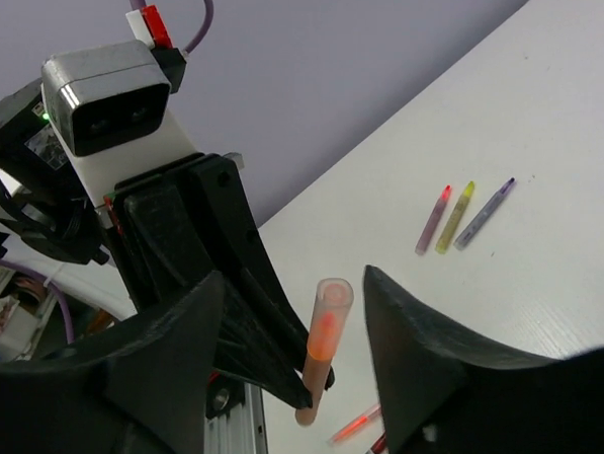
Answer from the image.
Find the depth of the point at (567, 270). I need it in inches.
14.2 in
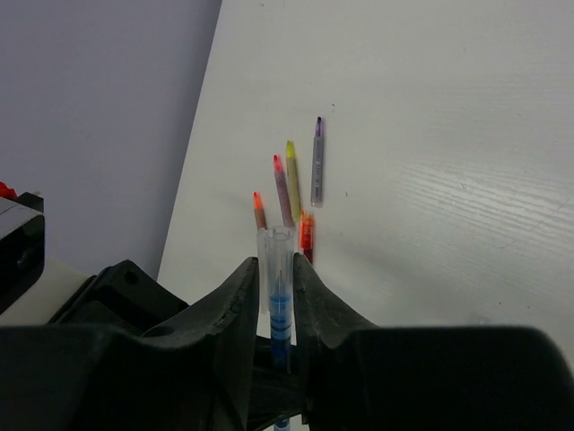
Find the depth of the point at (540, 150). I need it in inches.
9.9 in
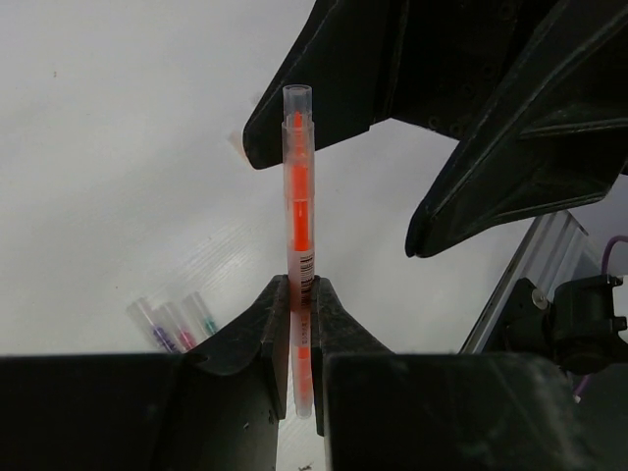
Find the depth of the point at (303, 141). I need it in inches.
4.5 in
